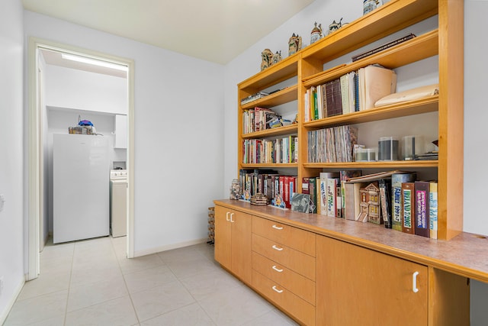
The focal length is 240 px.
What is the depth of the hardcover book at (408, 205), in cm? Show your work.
Edges: (408, 182), (408, 233)
Real size ≈ 29.4 cm
Apparent size = 233 − 182 = 51 px
Distance from the camera = focal length × real size / apparent size = 240 × 29.4 / 51 = 138.4 cm
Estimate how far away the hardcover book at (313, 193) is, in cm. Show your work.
Edges: (313, 177), (312, 213)
Real size ≈ 29.3 cm
Apparent size = √((313 − 312)² + (213 − 177)²) = 36 px
Distance from the camera = focal length × real size / apparent size = 240 × 29.3 / 36 = 195.3 cm
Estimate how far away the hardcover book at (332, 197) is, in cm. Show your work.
Edges: (332, 178), (331, 216)
Real size ≈ 29.3 cm
Apparent size = √((332 − 331)² + (216 − 178)²) = 38 px
Distance from the camera = focal length × real size / apparent size = 240 × 29.3 / 38 = 185.1 cm
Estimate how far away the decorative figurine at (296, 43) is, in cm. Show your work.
Edges: (294, 33), (294, 53)
Real size ≈ 19.2 cm
Apparent size = 53 − 33 = 20 px
Distance from the camera = focal length × real size / apparent size = 240 × 19.2 / 20 = 230.4 cm
